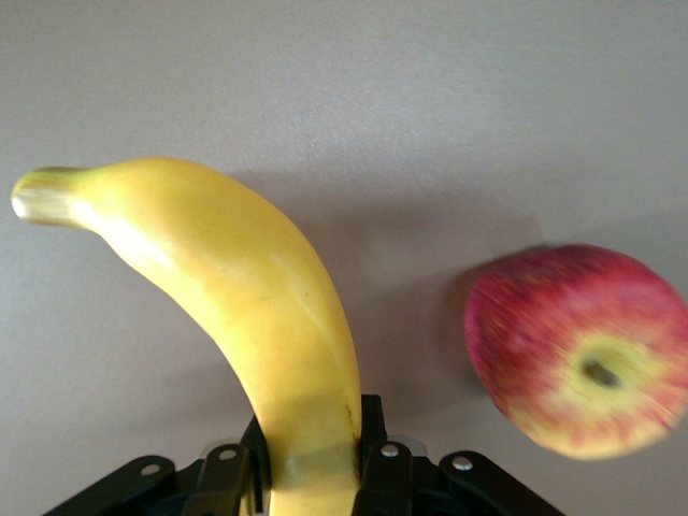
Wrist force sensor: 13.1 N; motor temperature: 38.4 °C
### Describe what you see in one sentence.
A black gripper has a yellow banana between its fingers, with a red and yellow apple to the right on a plain grey surface.

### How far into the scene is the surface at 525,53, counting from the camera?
6.4 inches.

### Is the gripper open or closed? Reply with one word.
Closed

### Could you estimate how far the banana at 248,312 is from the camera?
4.2 inches.

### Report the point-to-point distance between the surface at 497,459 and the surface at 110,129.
9.1 inches.

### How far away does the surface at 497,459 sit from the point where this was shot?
7.9 inches.

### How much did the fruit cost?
The photo doesn't show what the fruit cost, so I can't tell.

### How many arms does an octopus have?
An octopus has eight arms.

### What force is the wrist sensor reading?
The wrist force sensor reads 13.1 N.

